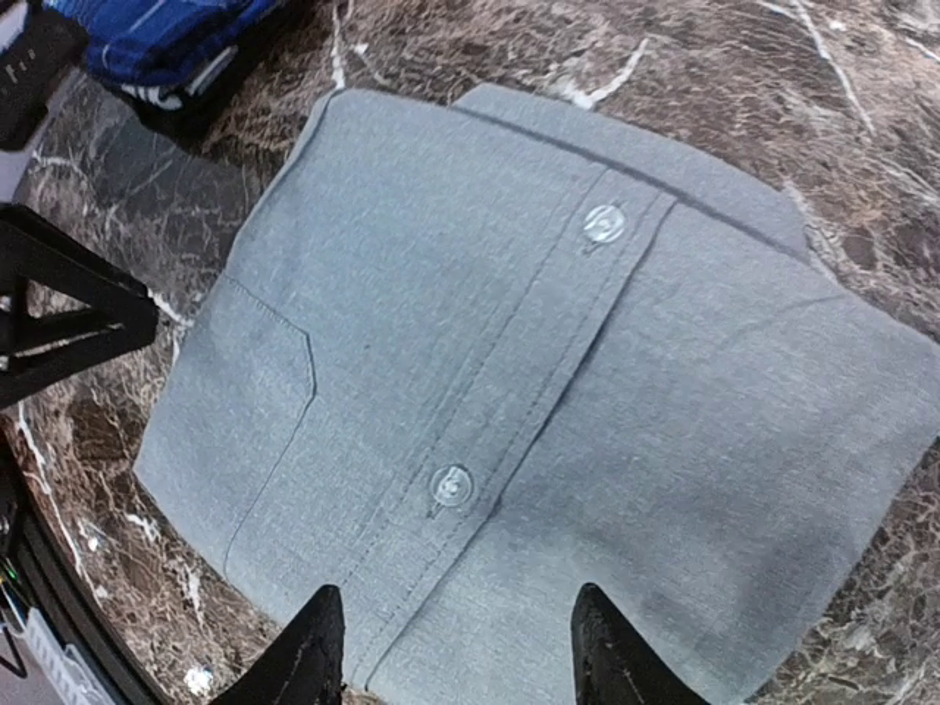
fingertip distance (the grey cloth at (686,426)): 8cm
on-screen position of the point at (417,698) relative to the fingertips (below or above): below
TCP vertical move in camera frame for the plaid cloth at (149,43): up
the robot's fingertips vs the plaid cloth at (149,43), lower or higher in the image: lower
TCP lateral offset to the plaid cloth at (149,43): left by 16cm
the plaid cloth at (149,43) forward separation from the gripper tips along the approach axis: 18cm
